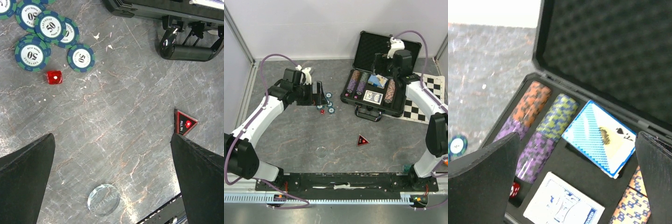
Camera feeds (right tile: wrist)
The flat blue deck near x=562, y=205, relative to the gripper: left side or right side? left
